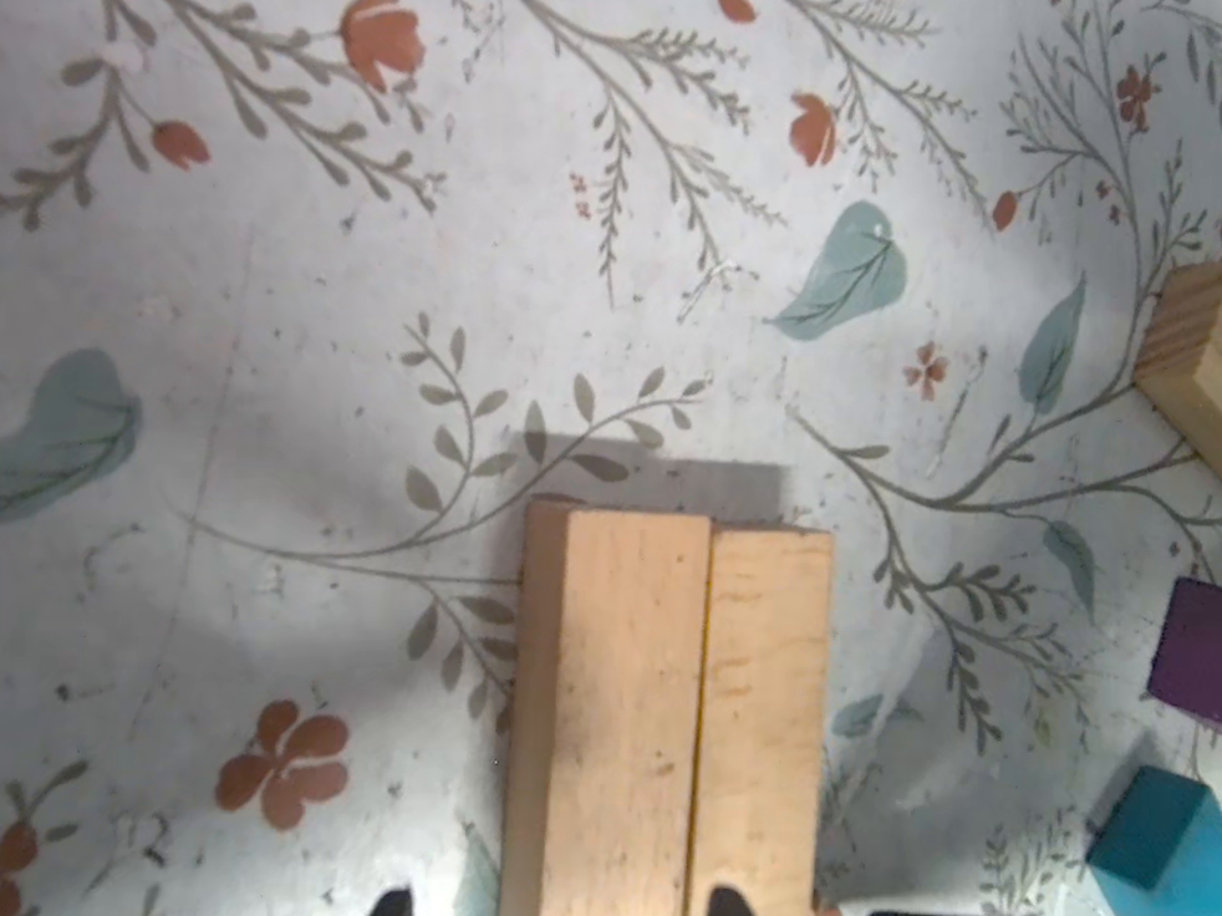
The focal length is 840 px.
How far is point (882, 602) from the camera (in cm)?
16.3
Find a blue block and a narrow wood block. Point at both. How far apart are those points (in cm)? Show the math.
Blue block: pixel (1165, 861), depth: about 18.6 cm
Narrow wood block: pixel (609, 670), depth: about 11.9 cm
Offset in the image plane: about 13.9 cm
Depth offset = 18.6 - 11.9 = 6.7 cm
Distance = sqrt(offset in the image plane^2 + depth offset^2) = sqrt(13.9^2 + 6.7^2) = 15.4 cm
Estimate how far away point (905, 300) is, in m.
0.162
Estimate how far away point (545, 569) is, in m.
0.120
